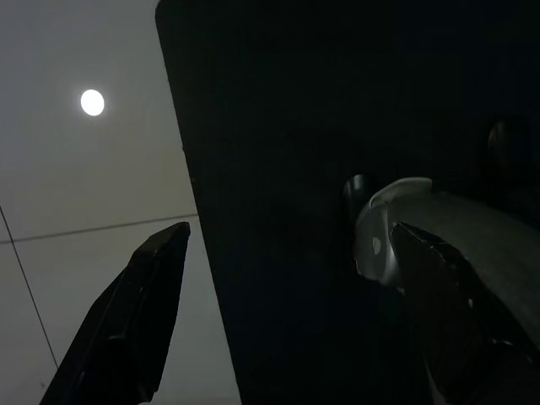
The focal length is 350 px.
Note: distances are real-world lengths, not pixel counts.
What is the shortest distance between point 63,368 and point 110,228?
2.213ft

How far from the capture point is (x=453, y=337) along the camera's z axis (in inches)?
2.97

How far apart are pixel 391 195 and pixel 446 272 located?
0.719 ft

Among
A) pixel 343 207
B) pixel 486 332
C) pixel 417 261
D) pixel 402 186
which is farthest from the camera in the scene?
pixel 343 207

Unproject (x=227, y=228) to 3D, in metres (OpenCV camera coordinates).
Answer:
(-0.086, 0.049, 0.641)

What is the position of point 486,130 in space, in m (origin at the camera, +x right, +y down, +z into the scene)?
(0.359, -0.120, 0.576)

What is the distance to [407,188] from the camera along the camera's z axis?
294mm

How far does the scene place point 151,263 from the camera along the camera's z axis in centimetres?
8.0

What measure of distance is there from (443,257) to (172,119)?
0.588 meters

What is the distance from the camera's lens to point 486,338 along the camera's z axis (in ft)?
0.216

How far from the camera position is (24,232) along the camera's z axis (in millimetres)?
704

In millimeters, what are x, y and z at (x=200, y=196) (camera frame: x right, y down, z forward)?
(-134, -10, 632)

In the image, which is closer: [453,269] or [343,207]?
[453,269]

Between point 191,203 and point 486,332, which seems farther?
point 191,203

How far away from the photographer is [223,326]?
676 mm

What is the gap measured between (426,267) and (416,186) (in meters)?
0.225

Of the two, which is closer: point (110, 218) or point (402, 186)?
point (402, 186)

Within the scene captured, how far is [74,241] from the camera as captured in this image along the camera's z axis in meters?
0.688

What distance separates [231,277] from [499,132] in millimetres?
525

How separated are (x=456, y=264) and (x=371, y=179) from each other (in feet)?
1.739

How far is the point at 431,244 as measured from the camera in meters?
0.090

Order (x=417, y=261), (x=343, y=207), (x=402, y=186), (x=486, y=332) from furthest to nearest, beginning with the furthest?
(x=343, y=207), (x=402, y=186), (x=417, y=261), (x=486, y=332)

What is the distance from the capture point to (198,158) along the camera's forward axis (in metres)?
0.624
